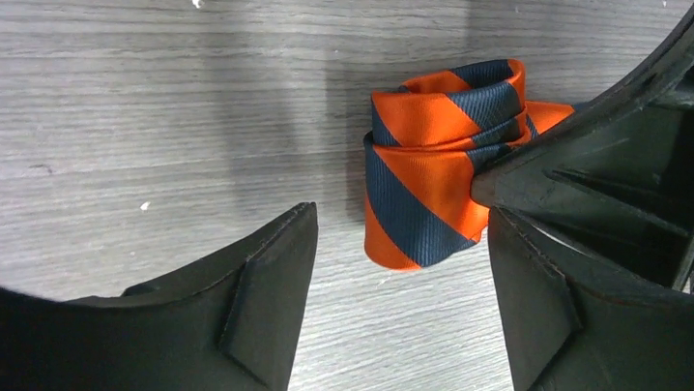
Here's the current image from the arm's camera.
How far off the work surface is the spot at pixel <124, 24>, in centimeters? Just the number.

0.0

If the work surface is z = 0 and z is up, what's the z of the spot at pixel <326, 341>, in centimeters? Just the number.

0.0

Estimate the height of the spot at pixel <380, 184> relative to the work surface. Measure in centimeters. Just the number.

2.8

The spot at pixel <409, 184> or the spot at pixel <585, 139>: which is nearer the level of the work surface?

spot at pixel <409, 184>

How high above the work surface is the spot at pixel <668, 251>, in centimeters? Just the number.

8.9

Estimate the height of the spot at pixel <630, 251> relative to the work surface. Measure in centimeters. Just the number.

7.9

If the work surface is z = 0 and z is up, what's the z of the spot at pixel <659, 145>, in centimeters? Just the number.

8.3

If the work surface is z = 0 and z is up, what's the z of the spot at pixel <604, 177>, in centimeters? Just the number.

7.0

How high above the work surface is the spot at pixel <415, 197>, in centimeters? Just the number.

3.6

